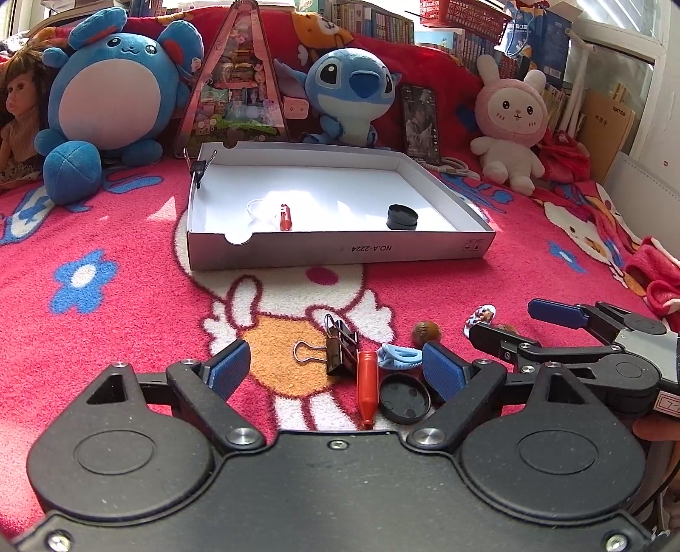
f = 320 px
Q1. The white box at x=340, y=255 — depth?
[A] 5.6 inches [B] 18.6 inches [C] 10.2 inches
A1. [C] 10.2 inches

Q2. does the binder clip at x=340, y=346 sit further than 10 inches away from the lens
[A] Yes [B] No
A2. [B] No

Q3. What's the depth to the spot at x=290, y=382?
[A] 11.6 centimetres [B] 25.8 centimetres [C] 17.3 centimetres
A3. [C] 17.3 centimetres

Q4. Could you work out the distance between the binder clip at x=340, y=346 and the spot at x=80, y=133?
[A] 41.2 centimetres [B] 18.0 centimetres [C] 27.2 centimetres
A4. [A] 41.2 centimetres

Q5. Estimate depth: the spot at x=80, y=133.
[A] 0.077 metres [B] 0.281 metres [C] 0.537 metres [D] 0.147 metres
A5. [B] 0.281 metres

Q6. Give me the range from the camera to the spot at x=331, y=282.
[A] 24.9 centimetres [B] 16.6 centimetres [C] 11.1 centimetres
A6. [A] 24.9 centimetres

